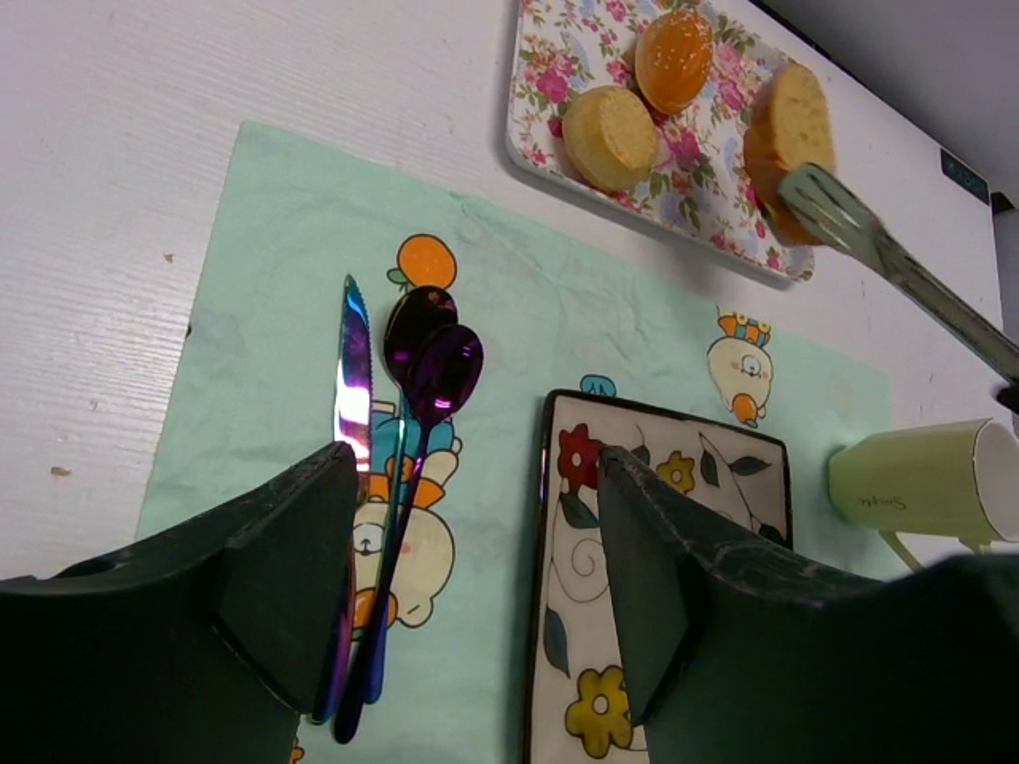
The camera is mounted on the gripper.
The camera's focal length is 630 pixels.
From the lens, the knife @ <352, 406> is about 31.8 cm away.
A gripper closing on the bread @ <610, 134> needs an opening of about 5.9 cm.
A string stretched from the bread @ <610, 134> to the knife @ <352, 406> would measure 23.0 cm.
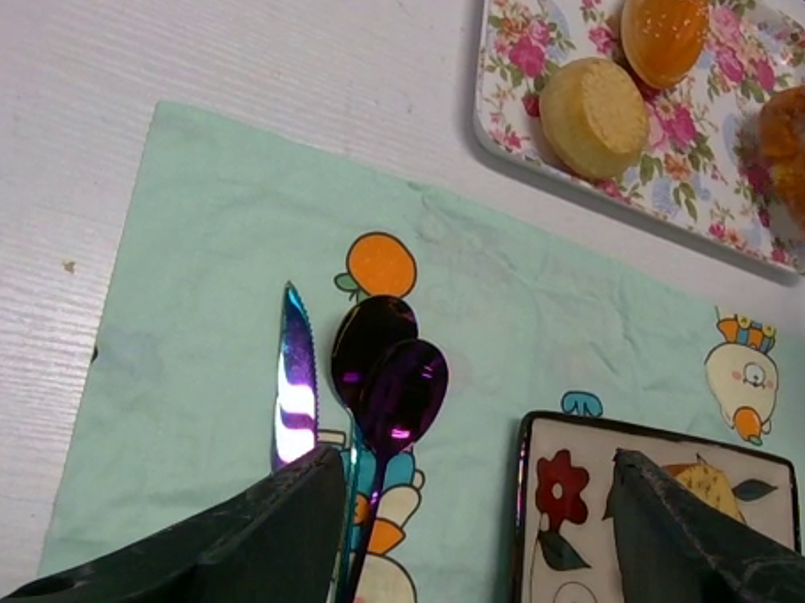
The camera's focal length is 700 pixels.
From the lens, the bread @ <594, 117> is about 37.2 cm away.
